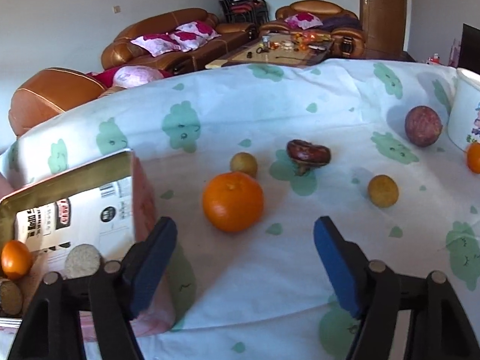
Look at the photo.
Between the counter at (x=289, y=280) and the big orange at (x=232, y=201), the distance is 68 millimetres.
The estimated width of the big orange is 45 millimetres.
